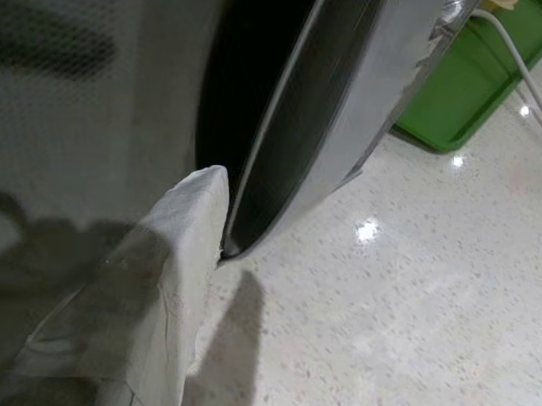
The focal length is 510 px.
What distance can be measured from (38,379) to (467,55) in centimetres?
46.8

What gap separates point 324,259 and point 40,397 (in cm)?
25.6

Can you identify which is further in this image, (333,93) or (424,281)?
(424,281)

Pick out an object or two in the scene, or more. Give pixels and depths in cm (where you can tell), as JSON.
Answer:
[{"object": "white cable", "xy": [536, 99]}, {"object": "green tray", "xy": [479, 78], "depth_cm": 44.9}]

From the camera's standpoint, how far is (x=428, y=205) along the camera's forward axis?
1.189 ft

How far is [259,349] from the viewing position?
279 millimetres

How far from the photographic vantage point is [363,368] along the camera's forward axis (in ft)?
0.94

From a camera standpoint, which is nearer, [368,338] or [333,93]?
[333,93]

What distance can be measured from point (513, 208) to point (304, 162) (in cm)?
29.1

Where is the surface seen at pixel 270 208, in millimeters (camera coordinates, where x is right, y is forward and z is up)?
(0, 191, -2)

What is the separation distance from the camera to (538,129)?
0.45 m

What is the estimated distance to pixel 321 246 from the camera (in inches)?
12.70

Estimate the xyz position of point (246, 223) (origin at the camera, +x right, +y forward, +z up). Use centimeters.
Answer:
(-0.9, 20.4, -0.8)

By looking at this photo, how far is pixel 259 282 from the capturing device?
0.30 m

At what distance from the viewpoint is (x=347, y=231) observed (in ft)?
1.09

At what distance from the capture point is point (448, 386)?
0.30 meters

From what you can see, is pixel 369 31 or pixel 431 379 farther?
pixel 431 379
